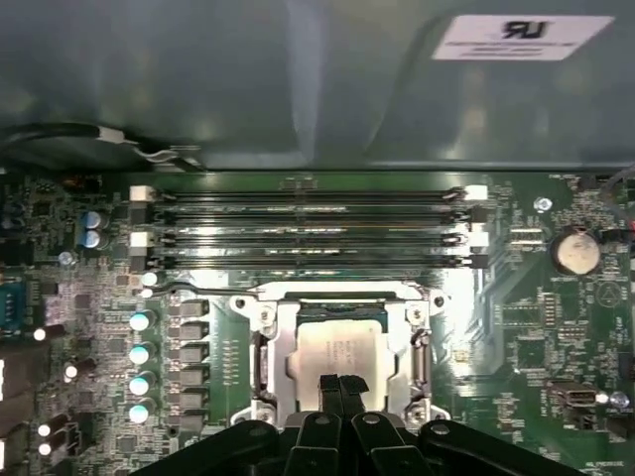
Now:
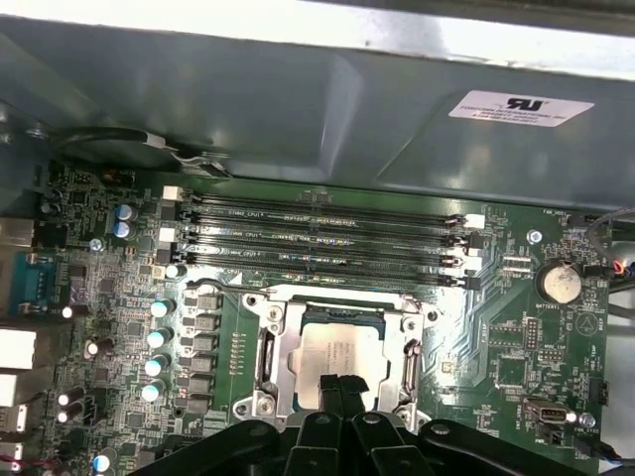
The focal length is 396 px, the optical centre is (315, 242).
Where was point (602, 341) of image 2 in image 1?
[628, 312]
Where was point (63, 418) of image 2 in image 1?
[46, 450]
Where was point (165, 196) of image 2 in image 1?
[132, 198]
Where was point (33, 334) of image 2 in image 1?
[3, 361]
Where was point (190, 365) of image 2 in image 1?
[180, 379]
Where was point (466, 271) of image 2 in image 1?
[472, 248]
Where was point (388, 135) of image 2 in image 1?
[366, 96]
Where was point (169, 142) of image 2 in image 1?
[129, 136]
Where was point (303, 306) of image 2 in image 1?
[296, 304]
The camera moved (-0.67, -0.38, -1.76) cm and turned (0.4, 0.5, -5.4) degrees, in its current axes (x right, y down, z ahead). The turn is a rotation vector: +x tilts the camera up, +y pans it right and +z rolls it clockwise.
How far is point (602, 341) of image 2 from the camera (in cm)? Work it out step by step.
Same point in image 1: (628, 312)
Lens distortion: small
Corrected for the turn = (628, 312) rotated by (-0.4, -0.5, 5.4) degrees = (615, 343)
Disparity in x = 615 - 602 = 13 px
Pixels from centre = 615 - 315 = 300 px
Depth = (focal length × move right - pixels from centre × move ahead) / disparity = (396 × (-0.67) - 300 × (-1.76)) / 13 = (-265.32 - (-528)) / 13 = 262.68 / 13 = 20.2 cm
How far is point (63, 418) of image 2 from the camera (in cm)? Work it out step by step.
Same point in image 1: (46, 450)
Lens distortion: small
Corrected for the turn = (46, 450) rotated by (-0.4, -0.5, 5.4) degrees = (21, 428)
Disparity in x = 21 - 63 = -42 px
Pixels from centre = 21 - 315 = -294 px
Depth = (focal length × move right - pixels from centre × move ahead) / disparity = (396 × (-0.67) - (-294) × (-1.76)) / (-42) = (-265.32 - 517.44) / (-42) = -782.76 / (-42) = 18.6 cm
